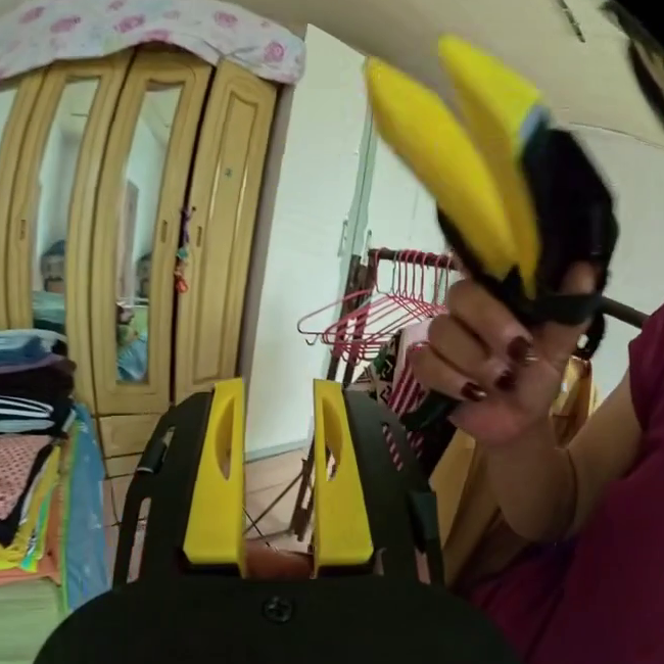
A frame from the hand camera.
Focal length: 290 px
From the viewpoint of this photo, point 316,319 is 2.03 meters away.
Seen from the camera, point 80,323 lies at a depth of 1.13 meters.
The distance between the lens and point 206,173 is 1.37 meters.
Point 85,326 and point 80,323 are 0.03 meters apart.
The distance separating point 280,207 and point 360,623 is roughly 1.83 meters.
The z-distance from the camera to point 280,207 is 1.66 meters.
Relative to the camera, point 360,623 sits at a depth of 0.04 meters.
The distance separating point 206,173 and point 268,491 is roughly 2.07 meters.
